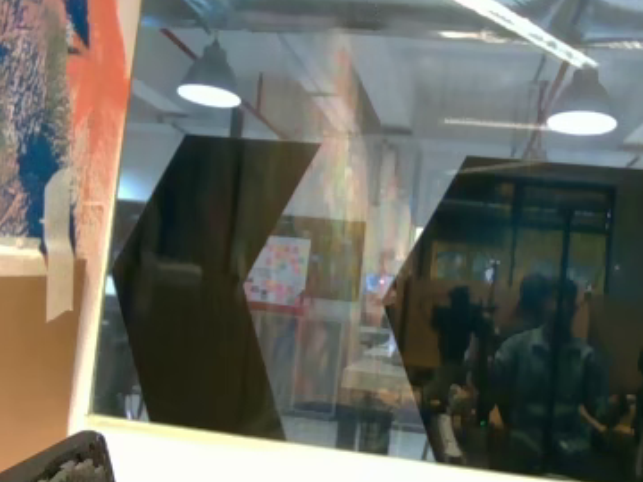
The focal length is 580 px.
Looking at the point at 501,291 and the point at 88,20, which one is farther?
the point at 88,20

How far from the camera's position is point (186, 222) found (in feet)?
2.823

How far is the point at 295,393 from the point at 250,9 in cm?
54.6

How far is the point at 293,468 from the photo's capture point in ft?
2.543

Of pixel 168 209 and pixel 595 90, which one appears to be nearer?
pixel 595 90

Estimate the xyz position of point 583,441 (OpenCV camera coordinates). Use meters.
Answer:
(0.339, 0.261, 0.711)

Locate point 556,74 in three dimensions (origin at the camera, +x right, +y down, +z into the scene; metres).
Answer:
(0.316, -0.225, 0.756)

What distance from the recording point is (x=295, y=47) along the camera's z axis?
2.745ft

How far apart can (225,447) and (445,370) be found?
0.324 meters

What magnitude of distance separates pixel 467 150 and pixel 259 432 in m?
0.482

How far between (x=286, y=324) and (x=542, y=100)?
463mm

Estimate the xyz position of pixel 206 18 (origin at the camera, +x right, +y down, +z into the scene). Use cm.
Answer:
(-16.4, -32.0, 86.8)

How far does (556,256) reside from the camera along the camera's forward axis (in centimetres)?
74.2

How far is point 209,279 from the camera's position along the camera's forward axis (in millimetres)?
845

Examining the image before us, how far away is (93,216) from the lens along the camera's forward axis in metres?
0.848

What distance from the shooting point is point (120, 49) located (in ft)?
2.876

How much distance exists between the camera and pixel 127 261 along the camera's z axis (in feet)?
2.876

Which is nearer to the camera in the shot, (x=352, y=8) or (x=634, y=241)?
(x=634, y=241)

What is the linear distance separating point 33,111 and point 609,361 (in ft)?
2.565

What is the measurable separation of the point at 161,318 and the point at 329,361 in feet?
0.827

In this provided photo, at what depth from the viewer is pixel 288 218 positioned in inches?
32.50
